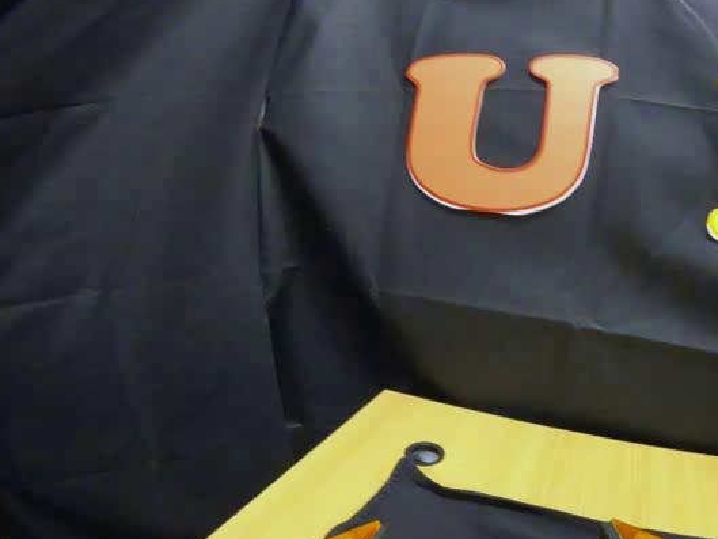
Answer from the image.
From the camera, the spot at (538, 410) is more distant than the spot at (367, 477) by 11 cm.
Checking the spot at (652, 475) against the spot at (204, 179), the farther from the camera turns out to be the spot at (204, 179).
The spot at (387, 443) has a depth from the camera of 51 cm.
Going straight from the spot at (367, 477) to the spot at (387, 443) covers 8 cm.
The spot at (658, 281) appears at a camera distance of 44 cm.
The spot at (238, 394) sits 73 cm from the camera.
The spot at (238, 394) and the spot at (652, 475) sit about 67 cm from each other.
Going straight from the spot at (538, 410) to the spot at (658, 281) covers 27 cm.
